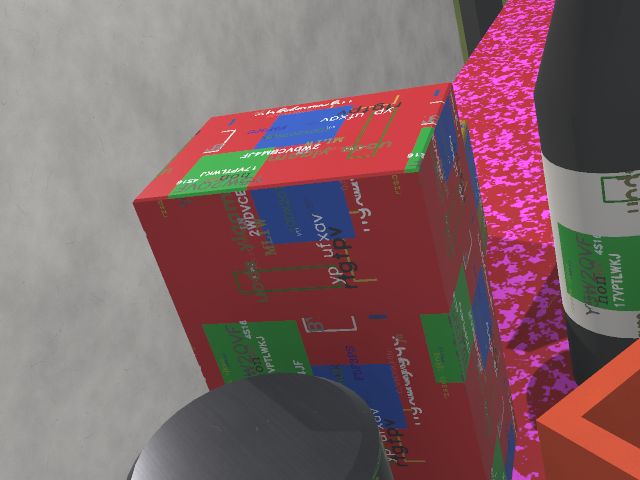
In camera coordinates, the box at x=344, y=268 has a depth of 25.9 centimeters.
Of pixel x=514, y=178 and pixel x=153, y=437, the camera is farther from pixel x=514, y=178.
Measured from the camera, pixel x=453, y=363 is 26.7 centimeters away.
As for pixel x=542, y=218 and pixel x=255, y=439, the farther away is pixel x=542, y=218.
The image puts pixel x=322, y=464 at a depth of 21.7 centimeters.
